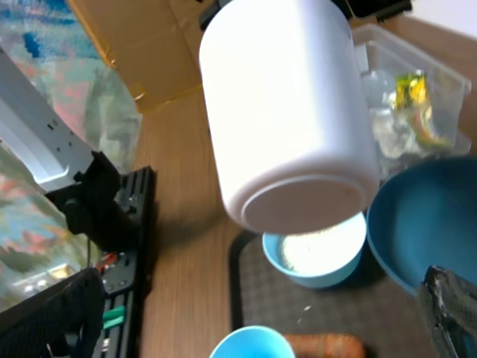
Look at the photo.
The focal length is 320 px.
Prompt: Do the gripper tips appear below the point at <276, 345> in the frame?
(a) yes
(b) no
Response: b

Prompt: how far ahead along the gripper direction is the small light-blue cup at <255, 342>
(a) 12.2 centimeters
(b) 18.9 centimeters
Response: a

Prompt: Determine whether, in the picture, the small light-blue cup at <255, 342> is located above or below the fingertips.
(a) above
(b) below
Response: b

